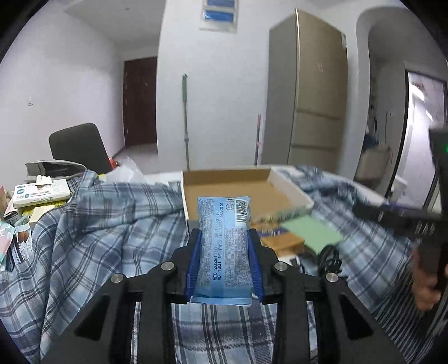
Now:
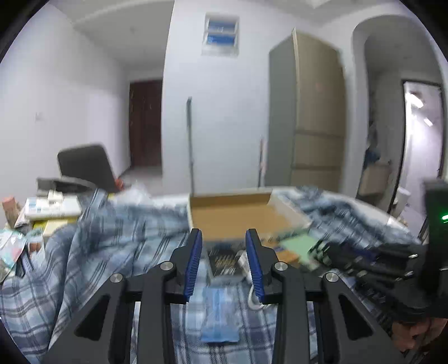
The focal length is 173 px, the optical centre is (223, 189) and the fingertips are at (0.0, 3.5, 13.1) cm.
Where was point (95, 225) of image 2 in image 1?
[82, 208]
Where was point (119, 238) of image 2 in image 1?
[108, 220]
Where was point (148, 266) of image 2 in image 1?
[139, 250]
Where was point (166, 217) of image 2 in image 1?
[158, 195]
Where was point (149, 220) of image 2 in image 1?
[140, 199]
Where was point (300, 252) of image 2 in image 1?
[302, 235]
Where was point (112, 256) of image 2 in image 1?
[101, 240]
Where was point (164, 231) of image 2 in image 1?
[156, 211]
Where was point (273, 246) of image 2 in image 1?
[274, 229]
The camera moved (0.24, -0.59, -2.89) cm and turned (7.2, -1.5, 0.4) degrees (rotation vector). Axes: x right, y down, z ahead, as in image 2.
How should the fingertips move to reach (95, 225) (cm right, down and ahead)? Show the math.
In image 1: (82, 208)
Lens distortion: too large to triangulate
Estimated depth: about 24.0 cm
Right of the camera: about -22.9 cm
Down from the camera: about 6.6 cm
From the fingertips = (right, down, depth) - fingertips = (-22.9, 6.6, 24.0) - (0.0, 3.5, 13.1) = (-22.9, 3.1, 10.9) cm
Between the fingers? no
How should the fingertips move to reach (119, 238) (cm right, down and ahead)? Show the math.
In image 1: (108, 220)
Lens distortion: too large to triangulate
Estimated depth: about 27.2 cm
Right of the camera: about -19.5 cm
Down from the camera: about 9.3 cm
From the fingertips = (right, down, depth) - fingertips = (-19.5, 9.3, 27.2) - (0.0, 3.5, 13.1) = (-19.5, 5.8, 14.1) cm
Between the fingers? no
